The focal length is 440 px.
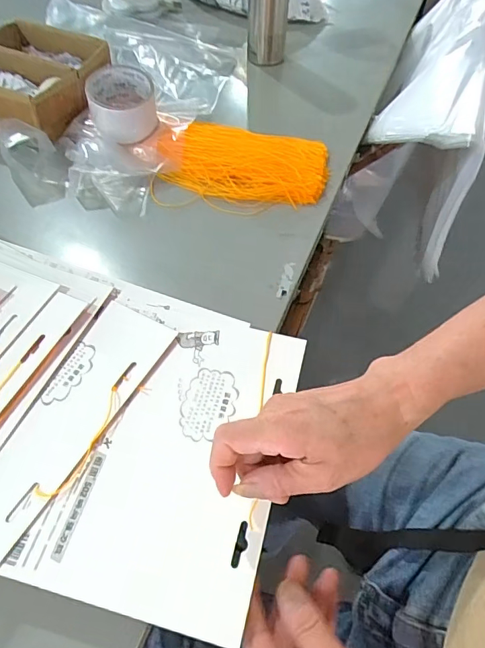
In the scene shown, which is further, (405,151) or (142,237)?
(405,151)

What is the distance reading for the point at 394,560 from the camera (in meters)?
0.401

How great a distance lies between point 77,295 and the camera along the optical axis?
41.9 centimetres

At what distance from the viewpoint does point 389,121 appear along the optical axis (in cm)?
60.7

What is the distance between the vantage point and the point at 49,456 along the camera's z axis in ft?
1.118

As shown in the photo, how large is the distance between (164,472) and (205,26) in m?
0.831

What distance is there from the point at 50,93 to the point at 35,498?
49.1cm

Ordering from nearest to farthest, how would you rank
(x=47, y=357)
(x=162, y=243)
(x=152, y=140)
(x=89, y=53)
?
1. (x=47, y=357)
2. (x=162, y=243)
3. (x=152, y=140)
4. (x=89, y=53)

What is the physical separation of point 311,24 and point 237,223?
1.778ft

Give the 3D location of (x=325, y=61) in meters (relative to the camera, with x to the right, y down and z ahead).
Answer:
(0.138, -0.437, 0.737)

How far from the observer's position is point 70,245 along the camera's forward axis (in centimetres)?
50.8

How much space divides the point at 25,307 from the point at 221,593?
292 mm

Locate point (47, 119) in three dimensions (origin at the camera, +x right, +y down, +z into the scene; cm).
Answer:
(-25.4, -26.6, 57.5)

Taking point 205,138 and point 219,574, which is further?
point 205,138

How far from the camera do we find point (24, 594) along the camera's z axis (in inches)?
11.61

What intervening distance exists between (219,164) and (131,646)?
49.8cm

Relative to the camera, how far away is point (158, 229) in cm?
51.5

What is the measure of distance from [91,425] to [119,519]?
77mm

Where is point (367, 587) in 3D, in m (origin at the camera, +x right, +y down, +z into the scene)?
(0.110, 0.231, 0.388)

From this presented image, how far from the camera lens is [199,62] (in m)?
0.740

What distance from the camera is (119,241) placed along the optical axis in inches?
19.80

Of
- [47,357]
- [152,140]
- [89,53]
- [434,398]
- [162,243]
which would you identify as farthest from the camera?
[89,53]
